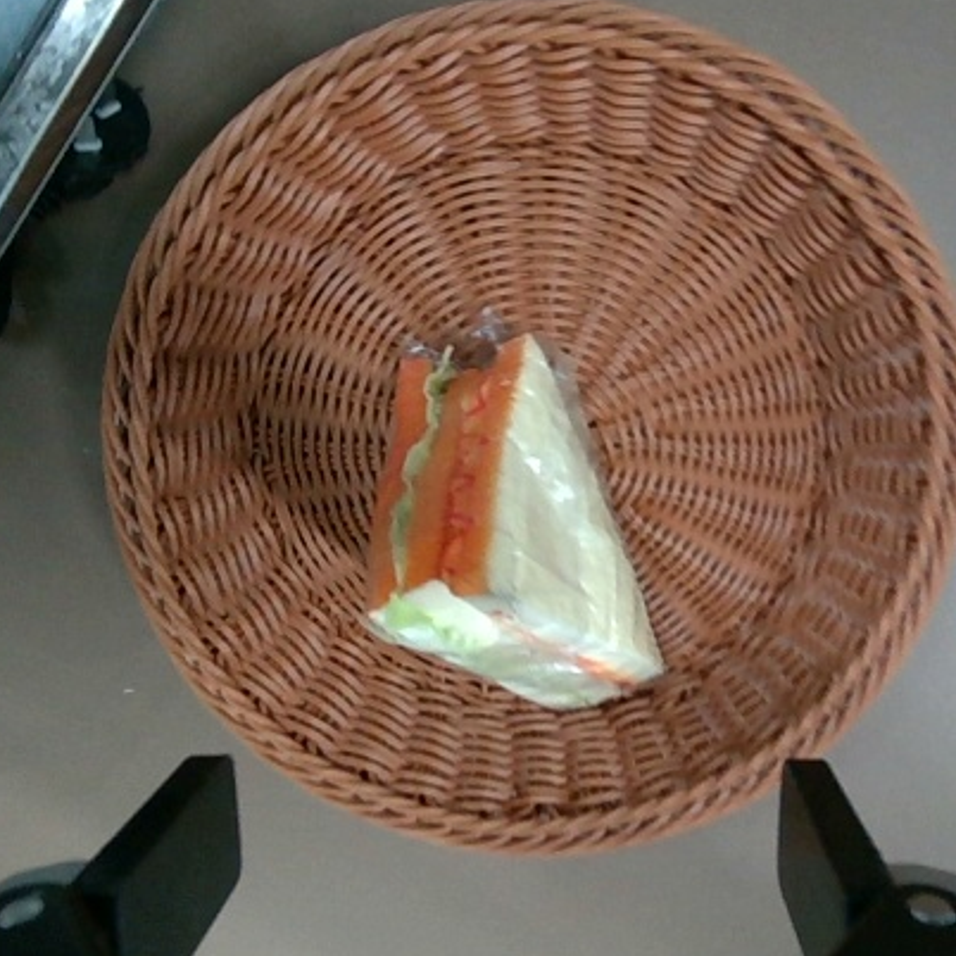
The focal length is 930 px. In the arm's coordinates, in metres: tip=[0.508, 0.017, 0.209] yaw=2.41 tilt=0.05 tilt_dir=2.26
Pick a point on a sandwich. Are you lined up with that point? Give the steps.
Sandwich: at (500, 529)
Going straight down, the gripper lands at: (522, 615)
Error right in the picture: about -0.006 m
Error up in the picture: about 0.023 m
Picture right, in the arm's axes = (cos(yaw), sin(yaw)) = (cos(2.41), sin(2.41)) = (-0.744, 0.668)
Picture up, in the arm's axes = (-sin(yaw), cos(yaw)) = (-0.668, -0.744)
Move = error right * picture right + error up * picture up = -0.006 * (-0.744, 0.668) + 0.023 * (-0.668, -0.744) = (-0.011, -0.021) m
Goal = tip + move = (0.508, 0.017) + (-0.011, -0.021) = (0.497, -0.004) m
Length of the move = sqrt((-0.011)^2 + (-0.021)^2) = 0.024 m
Lined up (within 0.02 m)? 0.024 >= 0.02, so no
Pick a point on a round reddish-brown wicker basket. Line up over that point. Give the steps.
Round reddish-brown wicker basket: at (769, 229)
Going straight down, the gripper lands at: (522, 615)
Error right in the picture: about 0.089 m
Error up in the picture: about 0.110 m
Picture right, in the arm's axes = (cos(yaw), sin(yaw)) = (cos(2.41), sin(2.41)) = (-0.744, 0.668)
Picture up, in the arm's axes = (-sin(yaw), cos(yaw)) = (-0.668, -0.744)
Move = error right * picture right + error up * picture up = 0.089 * (-0.744, 0.668) + 0.110 * (-0.668, -0.744) = (-0.140, -0.022) m
Goal = tip + move = (0.508, 0.017) + (-0.140, -0.022) = (0.368, -0.005) m
Length of the move = sqrt((-0.140)^2 + (-0.022)^2) = 0.142 m
Lined up before moving (within 0.02 m)? 0.142 >= 0.02, so no
